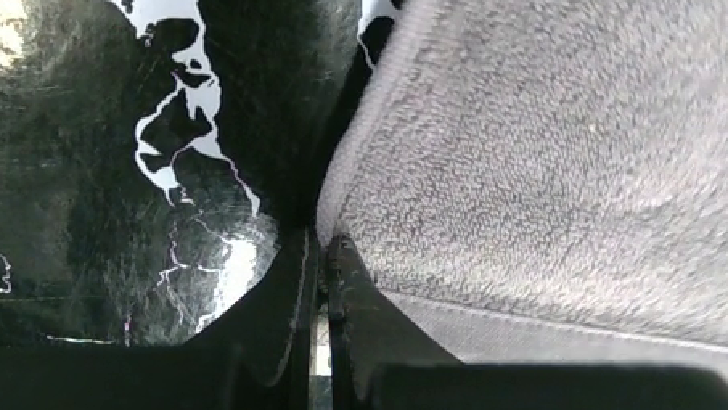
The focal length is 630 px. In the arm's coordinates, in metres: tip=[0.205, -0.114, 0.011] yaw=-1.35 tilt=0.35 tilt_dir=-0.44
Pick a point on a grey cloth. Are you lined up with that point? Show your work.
Grey cloth: at (590, 163)
Going straight down, the gripper lands at: (324, 251)
Gap right in the image: about 0.063 m
Gap up in the image: about 0.020 m
Image right, in the arm's axes = (cos(yaw), sin(yaw)) = (cos(-1.35), sin(-1.35)) = (0.219, -0.976)
Image up, in the arm's axes = (-sin(yaw), cos(yaw)) = (0.976, 0.219)
Move = gap right * image right + gap up * image up = 0.063 * (0.219, -0.976) + 0.020 * (0.976, 0.219) = (0.033, -0.057) m
Goal = tip + move = (0.205, -0.114) + (0.033, -0.057) = (0.238, -0.171) m
Distance to move = sqrt(0.033^2 + (-0.057)^2) = 0.066 m
Lined up (within 0.02 m)? 0.066 >= 0.02, so no
